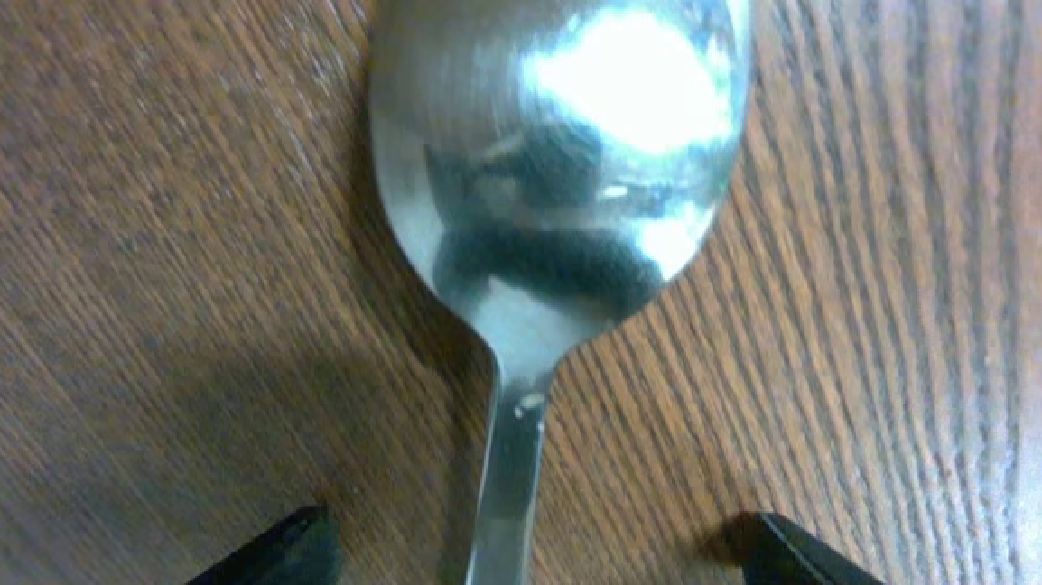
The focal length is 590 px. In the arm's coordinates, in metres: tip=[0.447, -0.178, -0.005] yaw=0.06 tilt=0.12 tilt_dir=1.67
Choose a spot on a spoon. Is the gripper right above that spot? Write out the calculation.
Spoon: pixel (560, 105)
Where the gripper would land: (535, 537)
Offset right in the image ~ 0.003 m
Offset up in the image ~ 0.065 m
Image right, in the arm's axes = (cos(yaw), sin(yaw)) = (cos(0.06), sin(0.06)) = (0.998, 0.060)
Image up, in the arm's axes = (-sin(yaw), cos(yaw)) = (-0.060, 0.998)
Move = offset right * image right + offset up * image up = 0.003 * (0.998, 0.060) + 0.065 * (-0.060, 0.998) = (-0.001, 0.065) m
New position = tip + move = (0.447, -0.178) + (-0.001, 0.065) = (0.446, -0.113) m
Distance to move = sqrt((-0.001)**2 + 0.065**2) = 0.065 m
Lined up (within 0.02 m)? 0.065 >= 0.02, so no
